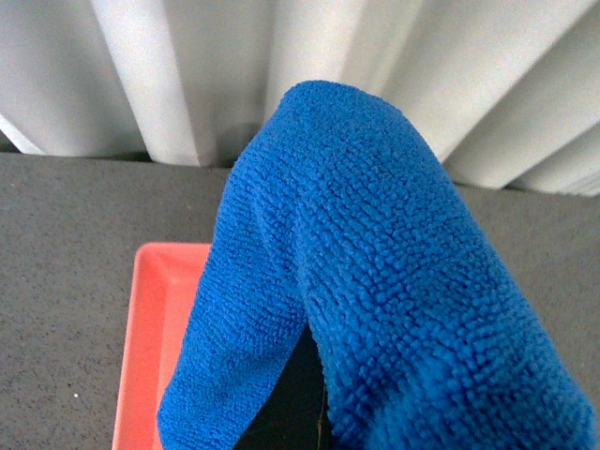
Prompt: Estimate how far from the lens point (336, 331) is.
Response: 2.6 inches

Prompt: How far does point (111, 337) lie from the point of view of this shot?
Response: 15.8 inches

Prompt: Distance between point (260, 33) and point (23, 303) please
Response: 14.8 inches

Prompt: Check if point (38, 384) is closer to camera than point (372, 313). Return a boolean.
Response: false

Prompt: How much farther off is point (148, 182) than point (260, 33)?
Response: 5.1 inches

